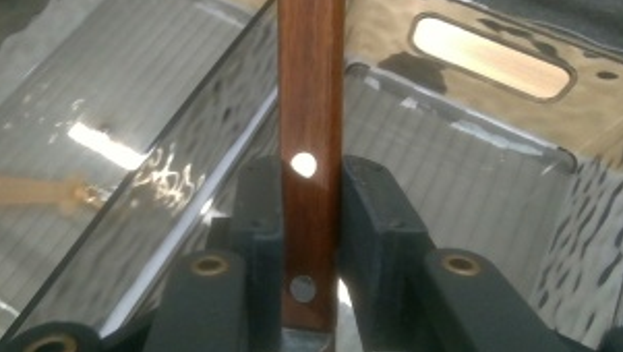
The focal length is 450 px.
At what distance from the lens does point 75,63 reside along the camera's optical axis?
11.43 inches

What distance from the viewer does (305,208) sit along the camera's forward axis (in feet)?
0.278

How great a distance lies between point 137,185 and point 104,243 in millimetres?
28

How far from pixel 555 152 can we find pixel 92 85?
0.953ft

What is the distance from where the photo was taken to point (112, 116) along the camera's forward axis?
27.6 cm

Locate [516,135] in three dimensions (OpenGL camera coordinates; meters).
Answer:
(0.121, 0.024, -0.279)

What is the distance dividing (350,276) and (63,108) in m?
0.264

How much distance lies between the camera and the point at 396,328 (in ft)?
0.246

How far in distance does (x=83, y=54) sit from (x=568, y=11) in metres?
1.272

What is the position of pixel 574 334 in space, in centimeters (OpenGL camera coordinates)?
(10.4, -6.3, -19.0)

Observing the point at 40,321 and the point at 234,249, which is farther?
the point at 40,321

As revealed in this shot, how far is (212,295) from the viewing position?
60 millimetres

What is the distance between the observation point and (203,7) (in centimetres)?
31.4

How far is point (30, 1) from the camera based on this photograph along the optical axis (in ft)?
0.881

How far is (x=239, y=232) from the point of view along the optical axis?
2.78 inches

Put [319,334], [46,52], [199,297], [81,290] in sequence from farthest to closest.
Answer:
[46,52], [81,290], [319,334], [199,297]

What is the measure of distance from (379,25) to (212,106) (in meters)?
0.113

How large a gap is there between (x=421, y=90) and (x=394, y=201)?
226 mm

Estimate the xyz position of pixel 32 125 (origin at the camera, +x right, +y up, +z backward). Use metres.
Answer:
(-0.178, 0.032, -0.271)

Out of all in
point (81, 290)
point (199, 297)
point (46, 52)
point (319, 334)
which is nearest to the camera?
point (199, 297)

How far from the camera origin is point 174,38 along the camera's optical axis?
302mm

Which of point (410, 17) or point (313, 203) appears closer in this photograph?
point (313, 203)

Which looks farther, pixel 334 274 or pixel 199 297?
pixel 334 274
